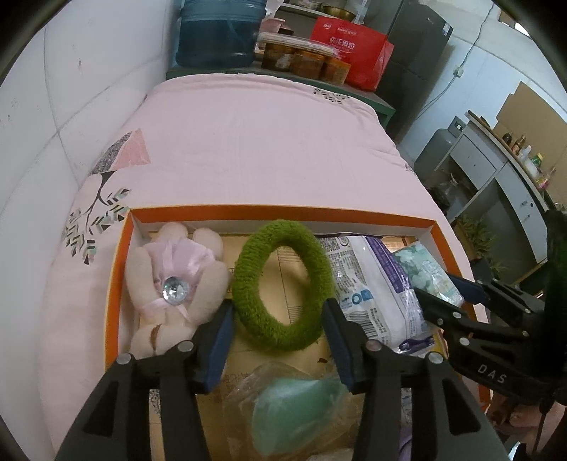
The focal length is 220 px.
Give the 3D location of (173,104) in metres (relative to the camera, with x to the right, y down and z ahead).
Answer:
(-0.185, -0.246, 0.280)

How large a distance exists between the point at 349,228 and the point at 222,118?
0.24 meters

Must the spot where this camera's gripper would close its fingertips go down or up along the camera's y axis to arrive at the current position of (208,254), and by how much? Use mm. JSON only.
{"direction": "up", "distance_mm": 30}

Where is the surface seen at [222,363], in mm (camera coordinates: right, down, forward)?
(-25, 49, 81)

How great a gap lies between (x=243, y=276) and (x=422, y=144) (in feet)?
7.24

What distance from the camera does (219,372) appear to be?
7.5 cm

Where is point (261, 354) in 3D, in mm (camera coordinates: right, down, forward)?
(-12, 66, 124)

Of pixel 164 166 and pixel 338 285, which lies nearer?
pixel 338 285

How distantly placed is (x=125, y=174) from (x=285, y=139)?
0.677 ft

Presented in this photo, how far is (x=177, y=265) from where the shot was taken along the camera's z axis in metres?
0.11

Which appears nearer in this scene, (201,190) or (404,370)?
(404,370)

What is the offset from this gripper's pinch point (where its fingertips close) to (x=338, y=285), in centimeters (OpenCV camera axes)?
(4.0, -0.9, 1.4)

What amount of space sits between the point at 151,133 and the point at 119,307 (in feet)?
0.79

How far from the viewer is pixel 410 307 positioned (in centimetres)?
12.3

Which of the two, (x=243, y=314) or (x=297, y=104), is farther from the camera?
(x=297, y=104)

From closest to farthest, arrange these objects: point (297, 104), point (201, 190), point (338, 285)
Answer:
point (338, 285) < point (201, 190) < point (297, 104)

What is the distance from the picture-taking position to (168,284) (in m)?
0.10

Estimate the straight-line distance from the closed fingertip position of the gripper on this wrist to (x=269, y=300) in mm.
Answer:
16

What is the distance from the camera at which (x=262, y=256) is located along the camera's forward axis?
4.84 inches

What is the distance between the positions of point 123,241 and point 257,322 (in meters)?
0.10

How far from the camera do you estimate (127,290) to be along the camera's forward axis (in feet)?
0.36

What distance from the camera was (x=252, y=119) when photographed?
0.28 metres

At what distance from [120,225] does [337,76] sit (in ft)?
2.50

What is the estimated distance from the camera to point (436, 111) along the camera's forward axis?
1297 millimetres

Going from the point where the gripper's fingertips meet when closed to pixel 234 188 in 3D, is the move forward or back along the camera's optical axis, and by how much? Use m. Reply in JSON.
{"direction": "forward", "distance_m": 0.069}

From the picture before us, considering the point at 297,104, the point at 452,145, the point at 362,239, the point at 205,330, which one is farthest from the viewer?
the point at 452,145

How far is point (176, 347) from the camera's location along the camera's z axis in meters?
0.07
